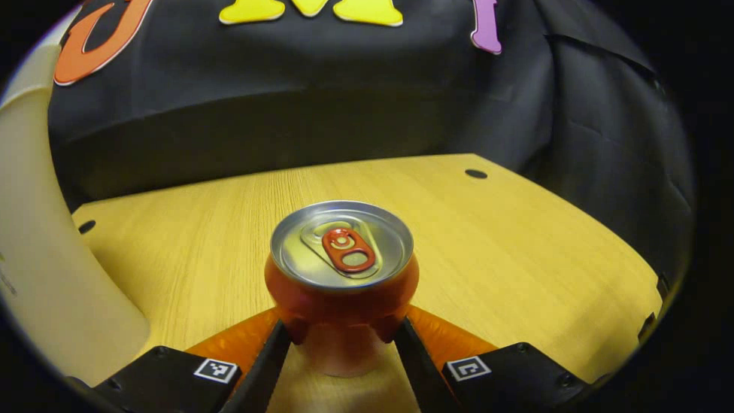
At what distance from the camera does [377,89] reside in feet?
1.37

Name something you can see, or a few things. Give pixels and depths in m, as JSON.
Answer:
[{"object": "pop can", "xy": [341, 275], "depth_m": 0.081}, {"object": "desk", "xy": [529, 249], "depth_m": 0.277}]

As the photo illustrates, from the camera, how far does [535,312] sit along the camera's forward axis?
18.6 centimetres

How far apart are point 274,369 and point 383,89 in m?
0.49

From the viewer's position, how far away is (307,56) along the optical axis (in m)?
0.33

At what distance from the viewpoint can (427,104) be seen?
1.571 feet

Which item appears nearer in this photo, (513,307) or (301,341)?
(301,341)

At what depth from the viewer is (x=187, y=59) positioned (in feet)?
0.78

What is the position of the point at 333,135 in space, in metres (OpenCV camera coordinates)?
(-0.064, -0.159, 0.454)

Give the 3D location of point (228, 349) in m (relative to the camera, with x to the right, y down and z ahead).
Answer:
(-0.060, 0.073, 0.076)

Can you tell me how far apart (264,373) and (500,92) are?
78.0cm

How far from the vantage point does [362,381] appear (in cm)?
13.0

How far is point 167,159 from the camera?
0.32 metres

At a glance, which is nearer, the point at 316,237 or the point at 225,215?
the point at 316,237

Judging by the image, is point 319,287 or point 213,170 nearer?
point 319,287

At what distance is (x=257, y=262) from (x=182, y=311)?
0.11 meters

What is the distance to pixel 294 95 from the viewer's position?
0.37 metres

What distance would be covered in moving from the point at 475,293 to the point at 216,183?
1.519 feet
